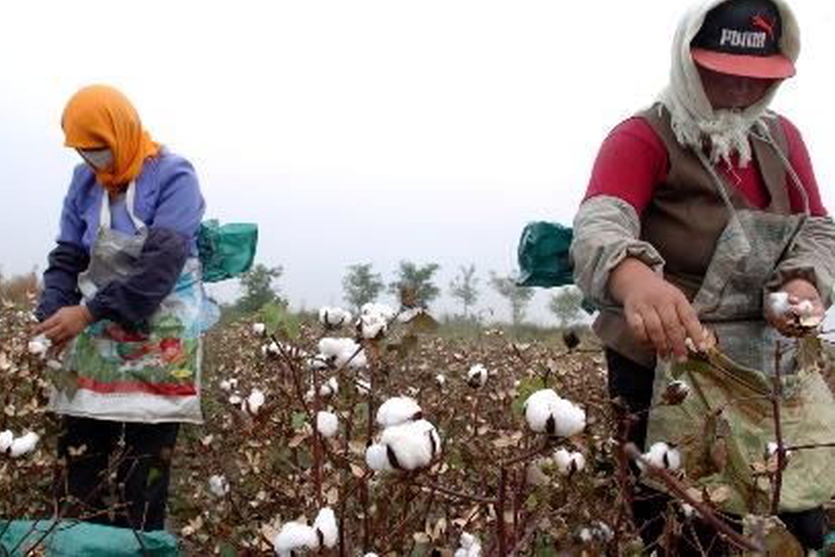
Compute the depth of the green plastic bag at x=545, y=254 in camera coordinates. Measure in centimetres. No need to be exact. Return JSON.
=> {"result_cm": 447}
